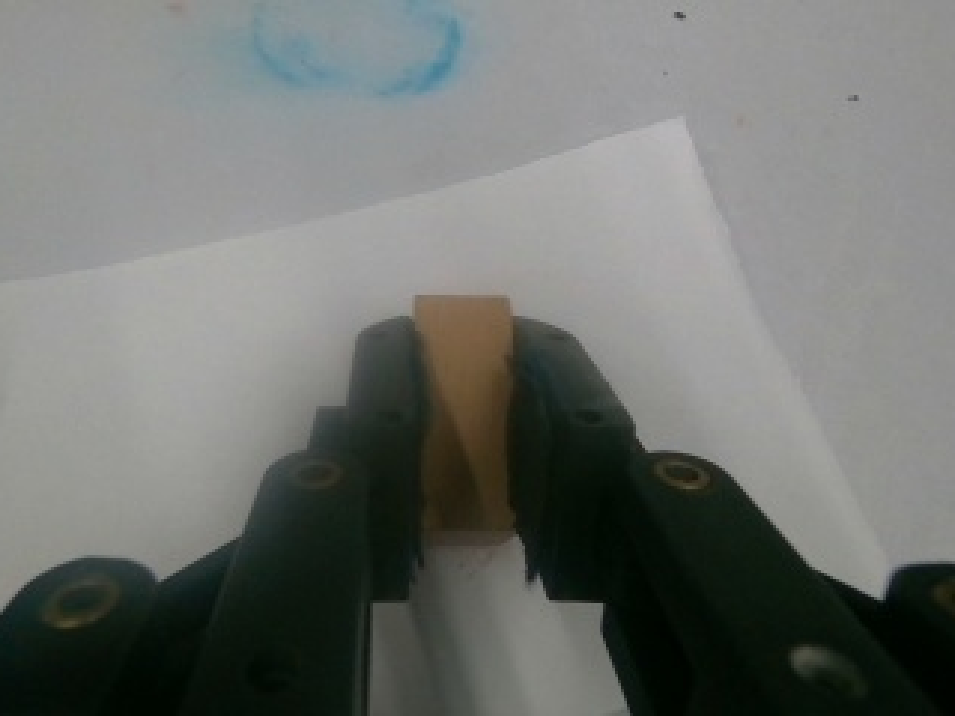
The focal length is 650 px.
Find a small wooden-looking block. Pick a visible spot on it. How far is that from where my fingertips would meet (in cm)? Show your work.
Where the fingertips would meet: pixel (459, 395), depth: about 11.2 cm
Small wooden-looking block: pixel (464, 320), depth: about 9.6 cm
Ahead = object depth - fingertip depth = 9.6 - 11.2 = -1.6 cm
Right of the fingertips: about -0.1 cm
Down from the fingertips: about -1.2 cm
Distance = sqrt(ahead^2 + right^2 + down^2) = sqrt((-1.6)^2 + (-0.1)^2 + (-1.2)^2) = 2.0 cm
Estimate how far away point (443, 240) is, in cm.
13.0
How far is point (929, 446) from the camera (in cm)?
12.0
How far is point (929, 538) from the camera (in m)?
0.11
